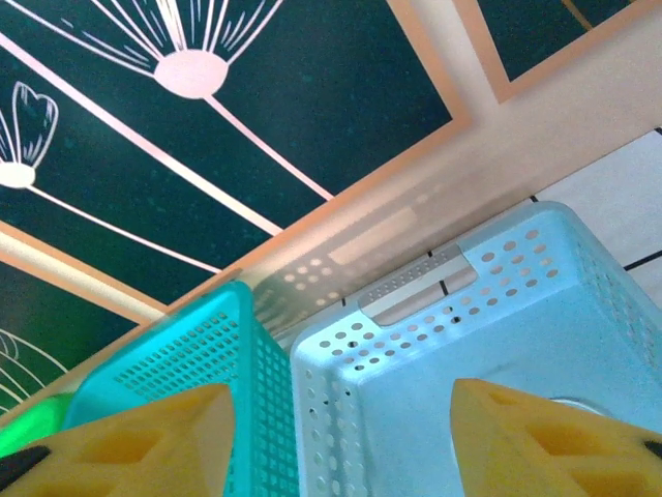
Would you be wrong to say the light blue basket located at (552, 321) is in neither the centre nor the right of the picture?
yes
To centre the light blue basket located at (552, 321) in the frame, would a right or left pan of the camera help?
right
